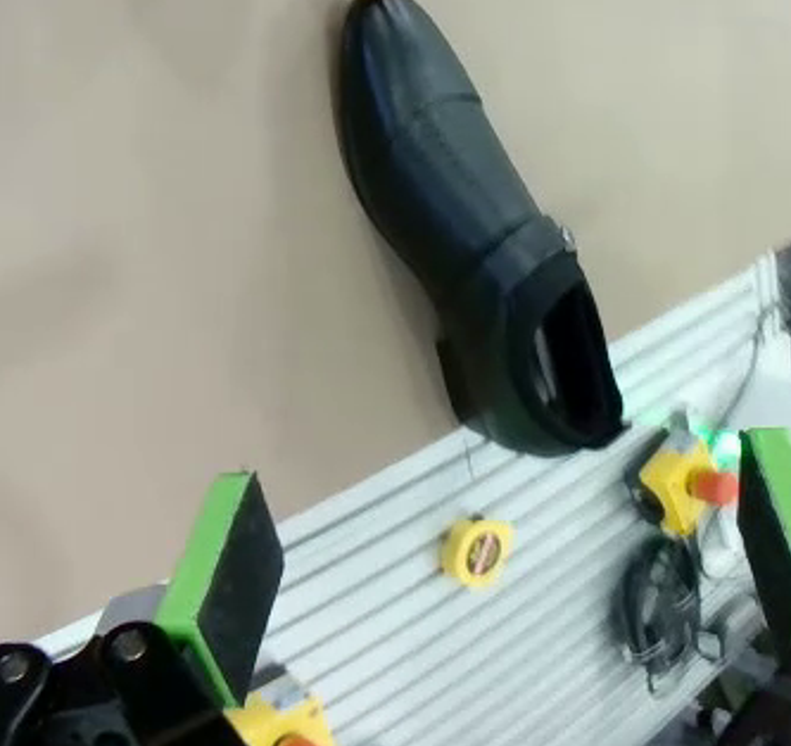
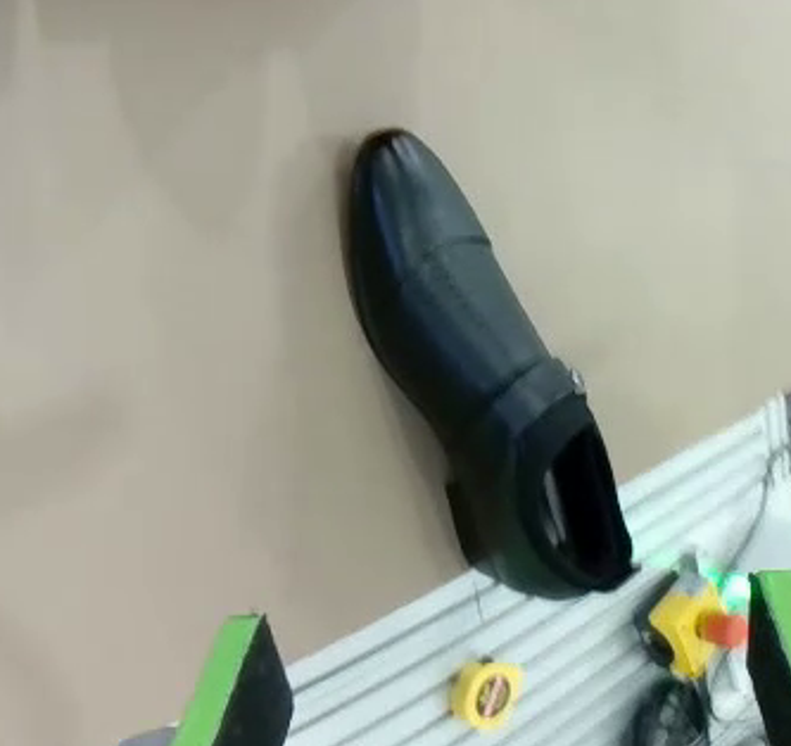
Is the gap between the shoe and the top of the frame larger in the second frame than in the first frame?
Yes.

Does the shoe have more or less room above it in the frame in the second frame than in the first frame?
More.

